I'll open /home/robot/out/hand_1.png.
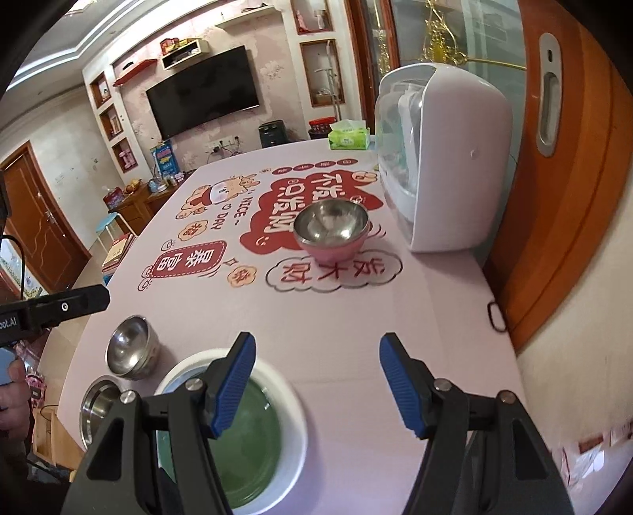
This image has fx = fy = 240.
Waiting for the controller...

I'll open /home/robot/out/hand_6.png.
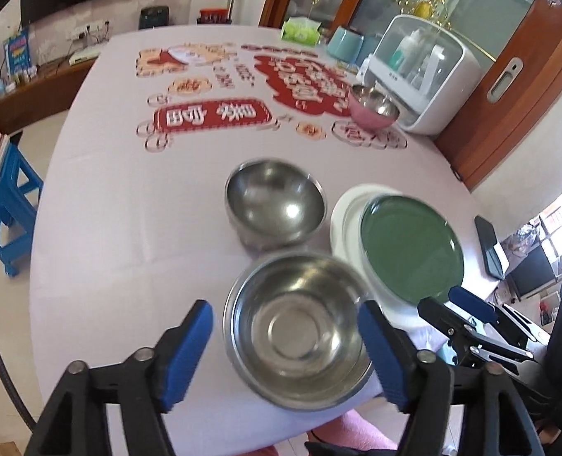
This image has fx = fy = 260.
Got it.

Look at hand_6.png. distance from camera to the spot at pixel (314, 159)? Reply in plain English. It's 0.409 m away.
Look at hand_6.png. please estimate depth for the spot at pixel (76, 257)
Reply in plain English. I'd say 0.228 m.
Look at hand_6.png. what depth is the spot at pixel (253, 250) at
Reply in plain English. About 0.295 m from the camera.
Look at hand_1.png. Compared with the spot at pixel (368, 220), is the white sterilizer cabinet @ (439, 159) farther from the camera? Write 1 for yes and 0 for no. 0
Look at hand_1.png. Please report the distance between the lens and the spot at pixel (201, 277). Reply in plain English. The camera is 0.438 m from the spot at pixel (201, 277).
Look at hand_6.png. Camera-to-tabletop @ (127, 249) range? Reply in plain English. Maybe 0.254 m.
